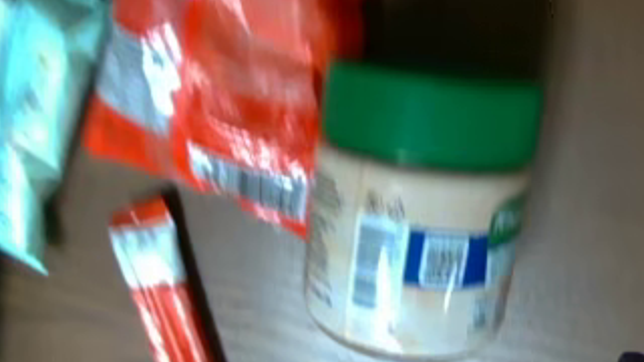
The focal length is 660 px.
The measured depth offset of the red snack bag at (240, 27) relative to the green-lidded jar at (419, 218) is 0.030 m.
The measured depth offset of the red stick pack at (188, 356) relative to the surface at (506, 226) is 0.095 m.
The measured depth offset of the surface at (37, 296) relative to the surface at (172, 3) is 0.099 m.
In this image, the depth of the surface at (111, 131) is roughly 0.246 m.
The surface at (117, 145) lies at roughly 0.249 m from the camera.
